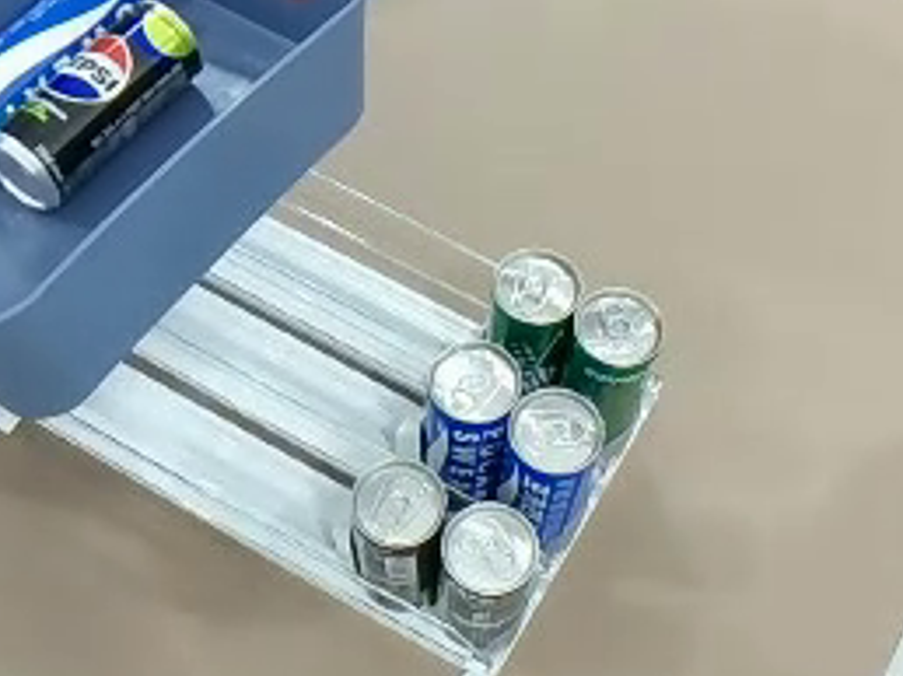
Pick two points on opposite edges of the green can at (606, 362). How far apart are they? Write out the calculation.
Physical span ≈ 4.7 cm
Opposite edges: (569, 353), (650, 374)
Span in the image = √((650 − 569)² + (374 − 353)²) = 84 px
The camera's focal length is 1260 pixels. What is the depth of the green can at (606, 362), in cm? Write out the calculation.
Distance = focal length × physical span / span in the image = 1260 × 4.7 / 84 = 70.5 cm
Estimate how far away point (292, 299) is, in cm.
85.1
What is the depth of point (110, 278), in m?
0.542
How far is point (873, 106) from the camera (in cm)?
96.8
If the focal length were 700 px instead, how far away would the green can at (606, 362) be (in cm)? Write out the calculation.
Distance = focal length × physical span / span in the image = 700 × 4.7 / 84 = 39.2 cm
